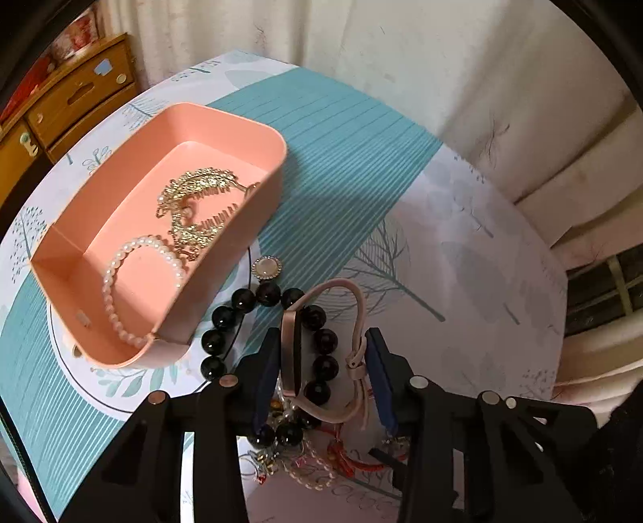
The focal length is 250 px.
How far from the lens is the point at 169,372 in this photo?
0.123 metres

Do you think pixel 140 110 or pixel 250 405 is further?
pixel 140 110

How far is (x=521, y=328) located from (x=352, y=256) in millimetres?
188

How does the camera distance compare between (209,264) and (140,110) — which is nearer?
(209,264)

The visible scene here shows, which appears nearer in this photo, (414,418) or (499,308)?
(414,418)

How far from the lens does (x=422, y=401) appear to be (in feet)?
0.218

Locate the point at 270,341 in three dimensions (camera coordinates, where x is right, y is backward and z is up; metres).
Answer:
(-0.022, -0.104, -0.030)

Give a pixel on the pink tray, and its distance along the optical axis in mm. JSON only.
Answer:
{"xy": [161, 258], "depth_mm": 144}

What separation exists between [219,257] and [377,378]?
0.096m

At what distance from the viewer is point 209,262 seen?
0.114 metres

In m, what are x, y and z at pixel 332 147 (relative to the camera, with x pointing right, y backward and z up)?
(0.012, -0.208, 0.117)

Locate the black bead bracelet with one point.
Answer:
[241, 322]

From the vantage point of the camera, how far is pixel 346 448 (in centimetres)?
12.5

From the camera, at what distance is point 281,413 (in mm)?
122

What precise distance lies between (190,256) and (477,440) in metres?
0.176

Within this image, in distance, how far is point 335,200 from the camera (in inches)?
7.32

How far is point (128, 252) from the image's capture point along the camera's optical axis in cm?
14.0

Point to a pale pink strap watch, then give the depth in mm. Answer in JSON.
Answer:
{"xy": [291, 353], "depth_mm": 108}

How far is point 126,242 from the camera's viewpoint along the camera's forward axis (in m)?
0.142

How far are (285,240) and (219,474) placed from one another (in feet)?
0.474
